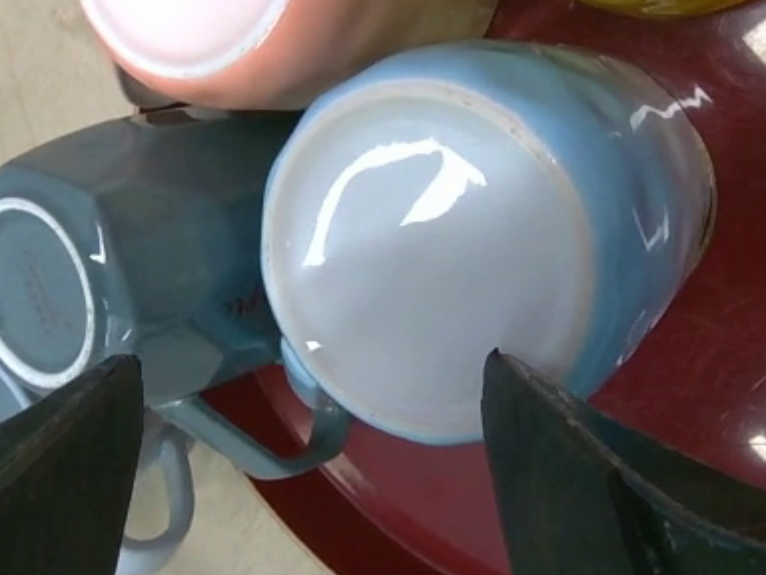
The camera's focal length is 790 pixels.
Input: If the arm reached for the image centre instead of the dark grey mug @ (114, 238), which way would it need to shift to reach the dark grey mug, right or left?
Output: Left
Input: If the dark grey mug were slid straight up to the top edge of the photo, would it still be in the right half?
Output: No
